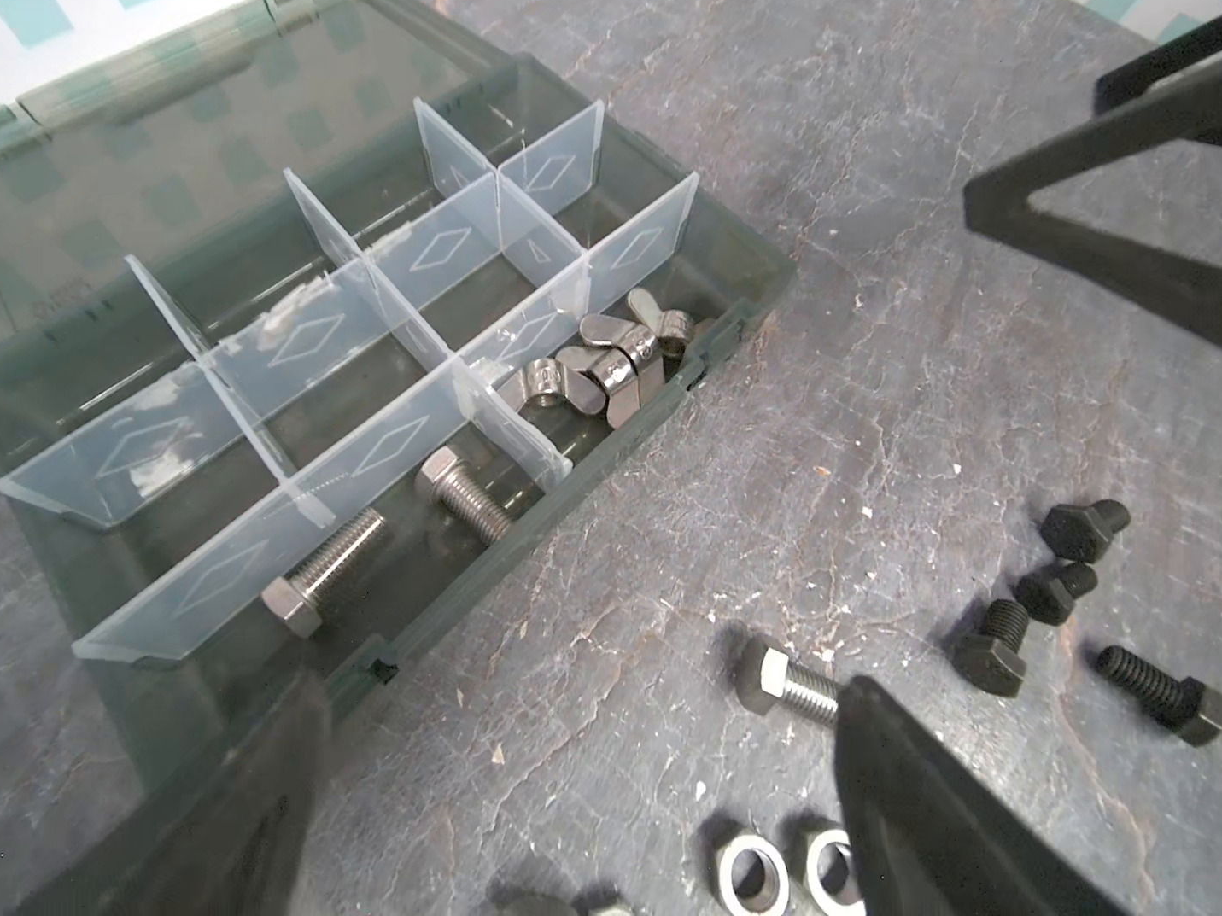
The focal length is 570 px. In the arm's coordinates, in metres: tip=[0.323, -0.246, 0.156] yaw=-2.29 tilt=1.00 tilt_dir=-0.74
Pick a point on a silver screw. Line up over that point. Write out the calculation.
Silver screw: at (446, 483)
Going straight down, the gripper lands at: (555, 734)
Error right in the image ≈ -0.047 m
Error up in the image ≈ 0.085 m
Image right, in the arm's axes = (cos(yaw), sin(yaw)) = (cos(-2.29), sin(-2.29)) = (-0.659, -0.752)
Image up, in the arm's axes = (-sin(yaw), cos(yaw)) = (0.752, -0.659)
Move = error right × image right + error up × image up = -0.047 × (-0.659, -0.752) + 0.085 × (0.752, -0.659) = (0.095, -0.021) m
New position = tip + move = (0.323, -0.246) + (0.095, -0.021) = (0.418, -0.267) m
Length of the move = √(0.095² + (-0.021)²) = 0.097 m
Lined up already (within 0.02 m)? 0.097 ≥ 0.02, so no
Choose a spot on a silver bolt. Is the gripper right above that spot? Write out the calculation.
Silver bolt: at (298, 593)
Going straight down, the gripper lands at: (555, 734)
Error right in the image ≈ -0.097 m
Error up in the image ≈ 0.043 m
Image right, in the arm's axes = (cos(yaw), sin(yaw)) = (cos(-2.29), sin(-2.29)) = (-0.659, -0.752)
Image up, in the arm's axes = (-sin(yaw), cos(yaw)) = (0.752, -0.659)
Move = error right × image right + error up × image up = -0.097 × (-0.659, -0.752) + 0.043 × (0.752, -0.659) = (0.096, 0.045) m
New position = tip + move = (0.323, -0.246) + (0.096, 0.045) = (0.419, -0.201) m
Length of the move = √(0.096² + 0.045²) = 0.106 m
Lined up (within 0.02 m)? 0.106 ≥ 0.02, so no
